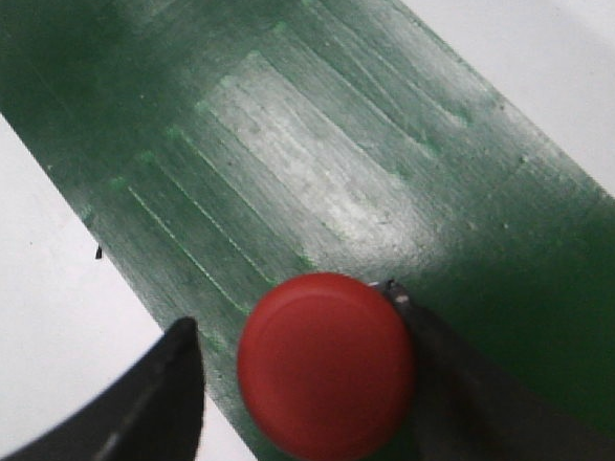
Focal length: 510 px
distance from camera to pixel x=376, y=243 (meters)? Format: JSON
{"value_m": 0.183}

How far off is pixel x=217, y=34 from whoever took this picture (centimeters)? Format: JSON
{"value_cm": 20.2}

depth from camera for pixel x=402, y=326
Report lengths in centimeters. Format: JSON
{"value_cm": 11.3}

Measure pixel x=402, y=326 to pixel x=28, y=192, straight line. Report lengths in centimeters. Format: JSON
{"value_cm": 25.6}

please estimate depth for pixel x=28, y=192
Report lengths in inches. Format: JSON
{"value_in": 11.5}

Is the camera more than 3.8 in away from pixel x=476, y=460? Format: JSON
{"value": false}

